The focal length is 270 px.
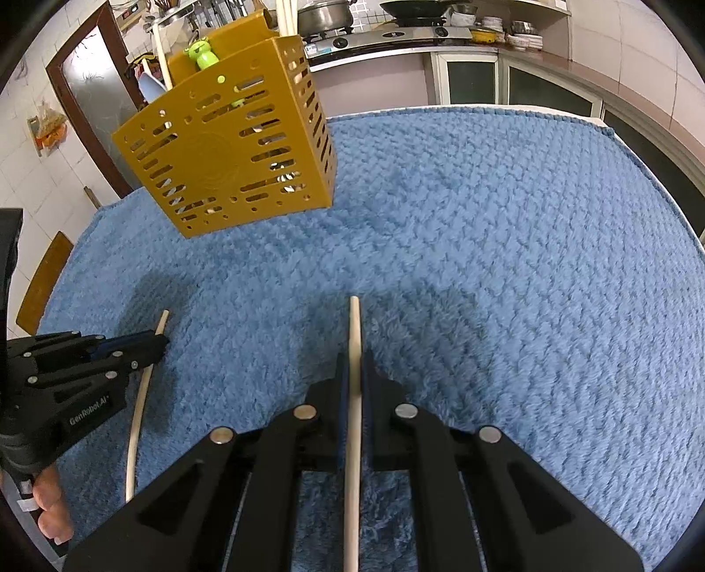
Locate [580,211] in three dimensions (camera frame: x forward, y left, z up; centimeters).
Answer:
(14.5, -17.3, 5.9)

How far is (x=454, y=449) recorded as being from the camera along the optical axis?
0.063 m

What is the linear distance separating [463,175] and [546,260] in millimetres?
96

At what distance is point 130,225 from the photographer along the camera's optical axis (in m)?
0.302

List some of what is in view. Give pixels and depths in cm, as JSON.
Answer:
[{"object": "gold perforated holder", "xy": [220, 158], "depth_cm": 15.8}]

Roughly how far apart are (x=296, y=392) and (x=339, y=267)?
7.6cm

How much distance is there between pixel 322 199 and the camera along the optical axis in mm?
191

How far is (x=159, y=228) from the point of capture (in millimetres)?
257

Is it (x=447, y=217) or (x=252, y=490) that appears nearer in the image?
(x=252, y=490)

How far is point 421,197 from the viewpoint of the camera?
182 mm

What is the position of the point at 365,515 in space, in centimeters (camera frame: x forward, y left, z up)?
(8.5, -0.5, -9.5)

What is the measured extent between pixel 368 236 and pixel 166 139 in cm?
16.4

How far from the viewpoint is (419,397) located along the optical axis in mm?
111

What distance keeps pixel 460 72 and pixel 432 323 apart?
1.175 meters

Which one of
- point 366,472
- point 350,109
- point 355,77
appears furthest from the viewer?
point 350,109

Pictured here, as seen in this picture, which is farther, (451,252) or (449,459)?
(451,252)

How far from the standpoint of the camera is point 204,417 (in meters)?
0.123

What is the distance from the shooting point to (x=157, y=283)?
198 millimetres
